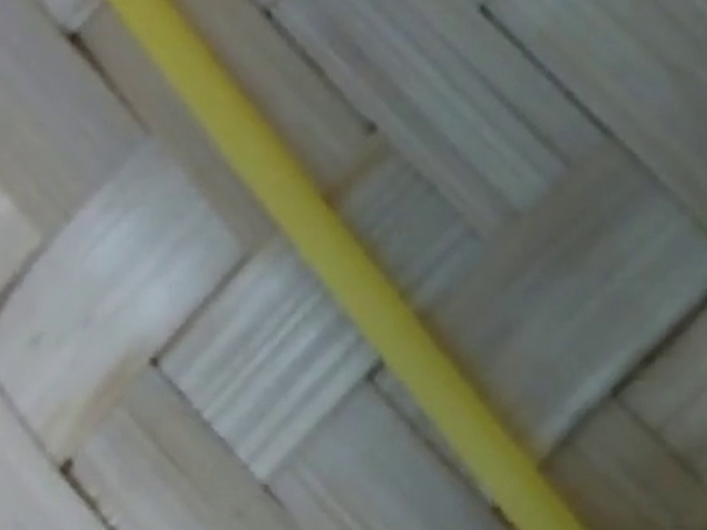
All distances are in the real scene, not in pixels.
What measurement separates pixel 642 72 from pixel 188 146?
0.039 meters

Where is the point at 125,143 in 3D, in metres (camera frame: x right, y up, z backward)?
(-0.019, 0.010, -0.140)

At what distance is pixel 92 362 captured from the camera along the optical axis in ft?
0.474

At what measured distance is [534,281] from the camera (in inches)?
5.11

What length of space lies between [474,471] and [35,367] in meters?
0.041

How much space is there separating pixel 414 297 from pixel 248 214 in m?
0.016

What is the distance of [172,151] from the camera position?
0.139 m

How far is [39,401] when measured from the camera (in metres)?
0.147

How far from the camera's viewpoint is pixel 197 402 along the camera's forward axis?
0.141 metres

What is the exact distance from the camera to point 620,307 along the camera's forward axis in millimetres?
128

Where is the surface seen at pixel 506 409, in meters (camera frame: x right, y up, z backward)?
(0.012, -0.012, -0.131)

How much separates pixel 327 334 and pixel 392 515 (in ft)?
0.054

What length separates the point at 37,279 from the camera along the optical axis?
0.477 ft

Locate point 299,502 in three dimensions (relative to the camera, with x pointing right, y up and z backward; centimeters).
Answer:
(-0.5, -2.1, -13.9)

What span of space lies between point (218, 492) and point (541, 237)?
37mm

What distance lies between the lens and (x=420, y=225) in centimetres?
13.2

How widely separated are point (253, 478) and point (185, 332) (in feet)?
0.045

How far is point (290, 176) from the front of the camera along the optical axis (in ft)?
0.435
